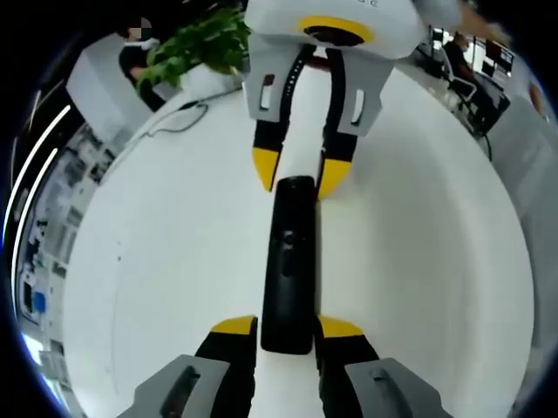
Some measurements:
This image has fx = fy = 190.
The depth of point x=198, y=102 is 43 cm.
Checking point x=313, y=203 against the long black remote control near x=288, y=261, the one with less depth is the long black remote control near x=288, y=261.
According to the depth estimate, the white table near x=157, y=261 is 18 cm from the camera.
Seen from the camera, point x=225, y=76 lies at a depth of 37 cm.
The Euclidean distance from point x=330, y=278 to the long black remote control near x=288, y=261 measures 4 cm.
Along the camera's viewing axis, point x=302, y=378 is 10 cm out.
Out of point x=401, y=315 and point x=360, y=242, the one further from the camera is point x=360, y=242.
